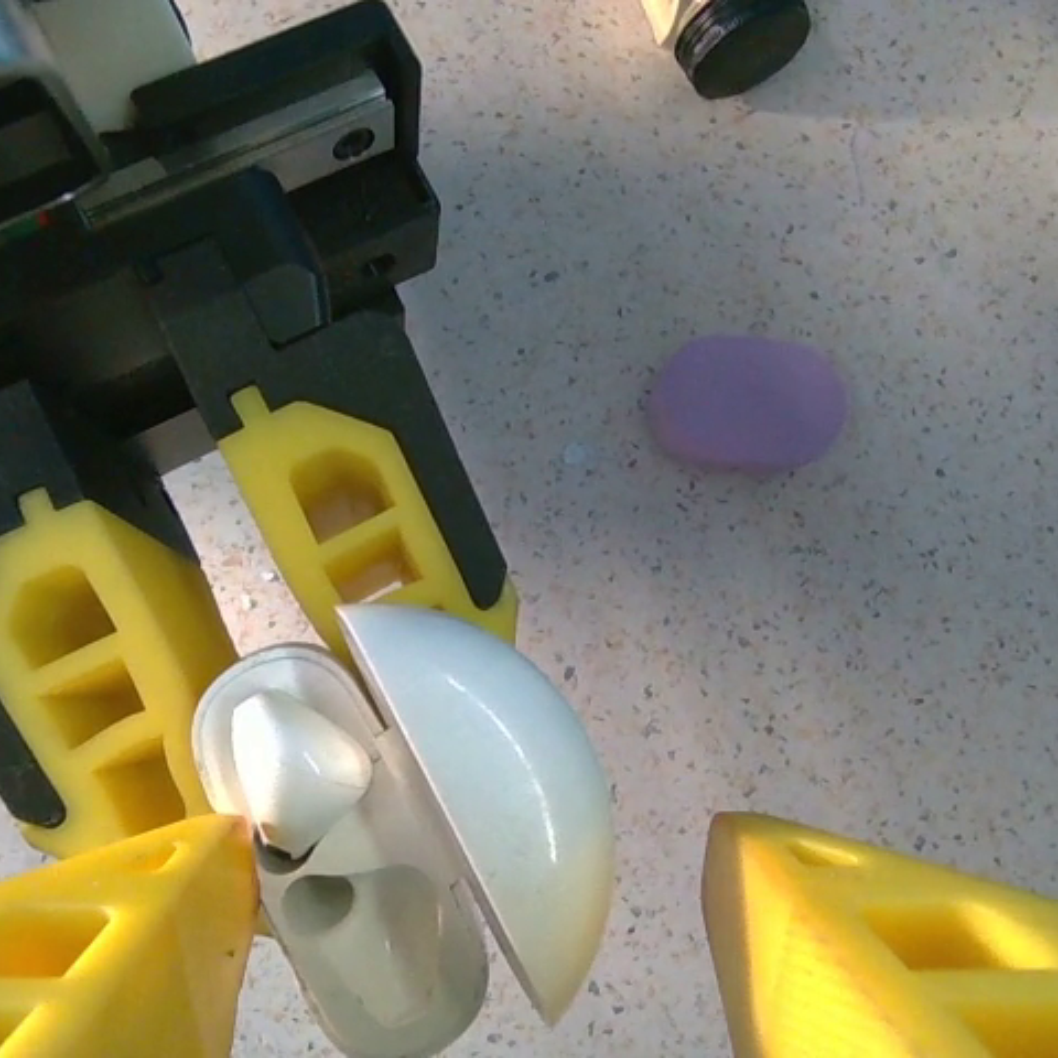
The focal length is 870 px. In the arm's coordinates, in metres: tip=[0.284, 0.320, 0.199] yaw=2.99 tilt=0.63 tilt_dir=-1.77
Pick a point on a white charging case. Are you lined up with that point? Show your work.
White charging case: at (450, 787)
Where the gripper would land if lowered vertically: (478, 858)
Offset right in the picture ~ -0.002 m
Offset up in the picture ~ 0.009 m
Picture right, in the arm's axes = (cos(yaw), sin(yaw)) = (cos(2.99), sin(2.99)) = (-0.989, 0.151)
Picture up, in the arm's axes = (-sin(yaw), cos(yaw)) = (-0.151, -0.989)
Move = offset right * picture right + offset up * picture up = -0.002 * (-0.989, 0.151) + 0.009 * (-0.151, -0.989) = (0.001, -0.009) m
Target = tip + move = (0.284, 0.320) + (0.001, -0.009) = (0.285, 0.311) m
Length of the move = sqrt(0.001**2 + (-0.009)**2) = 0.009 m
Lined up (within 0.02 m)? 0.009 < 0.02, so yes
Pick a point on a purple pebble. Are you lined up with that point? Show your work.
Purple pebble: at (754, 406)
Where the gripper would land if lowered vertically: (478, 858)
Offset right in the picture ~ 0.093 m
Offset up in the picture ~ 0.103 m
Picture right, in the arm's axes = (cos(yaw), sin(yaw)) = (cos(2.99), sin(2.99)) = (-0.989, 0.151)
Picture up, in the arm's axes = (-sin(yaw), cos(yaw)) = (-0.151, -0.989)
Move = offset right * picture right + offset up * picture up = 0.093 * (-0.989, 0.151) + 0.103 * (-0.151, -0.989) = (-0.108, -0.088) m
Target = tip + move = (0.284, 0.320) + (-0.108, -0.088) = (0.176, 0.232) m
Length of the move = sqrt((-0.108)**2 + (-0.088)**2) = 0.139 m
Lined up (within 0.02 m)? 0.139 >= 0.02, so no
